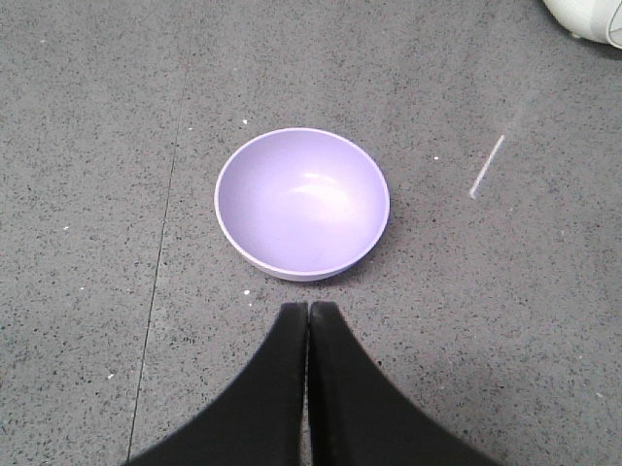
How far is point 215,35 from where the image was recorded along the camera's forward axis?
1.757 ft

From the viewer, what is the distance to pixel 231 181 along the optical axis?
0.381 meters

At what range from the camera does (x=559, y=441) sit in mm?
343

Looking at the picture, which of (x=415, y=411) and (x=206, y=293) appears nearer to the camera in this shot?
(x=415, y=411)

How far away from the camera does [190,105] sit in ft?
1.579

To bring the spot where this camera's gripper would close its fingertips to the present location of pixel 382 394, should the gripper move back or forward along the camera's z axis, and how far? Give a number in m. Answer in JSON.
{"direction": "back", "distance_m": 0.043}

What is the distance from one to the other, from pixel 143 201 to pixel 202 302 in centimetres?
11.0

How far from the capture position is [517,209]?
44.1cm

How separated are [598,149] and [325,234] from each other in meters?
0.297

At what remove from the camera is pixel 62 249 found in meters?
0.396

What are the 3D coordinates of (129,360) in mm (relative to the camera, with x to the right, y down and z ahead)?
(-131, 104, 354)

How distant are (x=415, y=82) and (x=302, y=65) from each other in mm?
122

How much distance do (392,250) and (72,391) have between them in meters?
0.263

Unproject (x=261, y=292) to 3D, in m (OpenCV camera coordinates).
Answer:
(-0.039, 0.060, 0.384)

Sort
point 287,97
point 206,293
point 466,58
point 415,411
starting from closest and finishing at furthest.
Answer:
point 415,411 → point 206,293 → point 287,97 → point 466,58

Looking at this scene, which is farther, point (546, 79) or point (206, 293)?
point (546, 79)

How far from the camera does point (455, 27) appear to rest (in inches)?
22.31

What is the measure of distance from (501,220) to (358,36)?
265 millimetres

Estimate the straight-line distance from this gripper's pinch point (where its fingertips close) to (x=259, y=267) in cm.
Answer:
22.7

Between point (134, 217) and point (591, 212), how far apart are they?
1.336 ft

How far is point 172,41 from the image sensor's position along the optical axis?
1.730ft

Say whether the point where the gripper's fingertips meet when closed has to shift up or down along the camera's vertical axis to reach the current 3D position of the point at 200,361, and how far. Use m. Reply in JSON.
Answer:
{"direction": "down", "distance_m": 0.076}

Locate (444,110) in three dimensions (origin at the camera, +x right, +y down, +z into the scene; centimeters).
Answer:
(13.8, -11.1, 49.9)

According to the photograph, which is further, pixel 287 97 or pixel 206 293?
pixel 287 97

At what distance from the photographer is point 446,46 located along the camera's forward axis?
549mm

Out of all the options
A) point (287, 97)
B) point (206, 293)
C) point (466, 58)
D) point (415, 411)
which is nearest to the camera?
point (415, 411)

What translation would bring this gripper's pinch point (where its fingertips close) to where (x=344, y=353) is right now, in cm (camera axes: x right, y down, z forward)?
(0.6, -0.4, -2.9)
